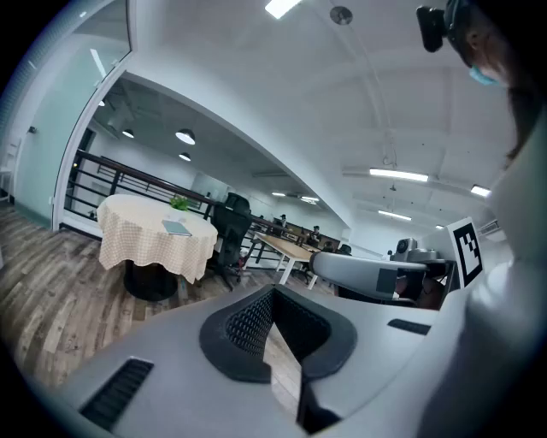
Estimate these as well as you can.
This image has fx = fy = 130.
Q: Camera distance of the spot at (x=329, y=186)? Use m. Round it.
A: 3.62 meters from the camera.
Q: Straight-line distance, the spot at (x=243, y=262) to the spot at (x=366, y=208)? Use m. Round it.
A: Close to 5.72 meters.
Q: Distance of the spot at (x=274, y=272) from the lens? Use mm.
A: About 2699 millimeters from the camera.
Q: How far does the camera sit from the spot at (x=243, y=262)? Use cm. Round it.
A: That's 150 centimeters.
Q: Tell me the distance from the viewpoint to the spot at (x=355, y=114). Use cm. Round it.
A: About 182 centimeters.
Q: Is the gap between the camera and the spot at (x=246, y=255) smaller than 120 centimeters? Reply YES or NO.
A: NO.
